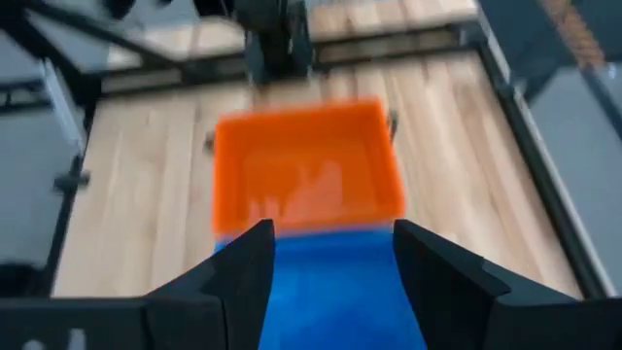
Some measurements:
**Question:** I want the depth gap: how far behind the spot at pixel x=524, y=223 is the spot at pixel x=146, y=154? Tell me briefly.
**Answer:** 10.3 centimeters farther.

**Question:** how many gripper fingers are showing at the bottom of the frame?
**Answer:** Two gripper fingers are showing.

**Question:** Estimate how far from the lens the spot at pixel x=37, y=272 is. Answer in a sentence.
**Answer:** Its depth is about 46.8 centimeters.

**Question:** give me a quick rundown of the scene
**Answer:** Blurry wrist view looking down at a light wood table with dark rails around it. Two colored plastic bins sit end to end in the middle, and some dark equipment is at the top. The gripper's black jaws poke in from the bottom.

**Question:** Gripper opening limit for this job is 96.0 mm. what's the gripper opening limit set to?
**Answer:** 96.0 mm

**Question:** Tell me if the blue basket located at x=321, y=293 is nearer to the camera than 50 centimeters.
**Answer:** yes

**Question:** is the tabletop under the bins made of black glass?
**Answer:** No, it looks like light wood.

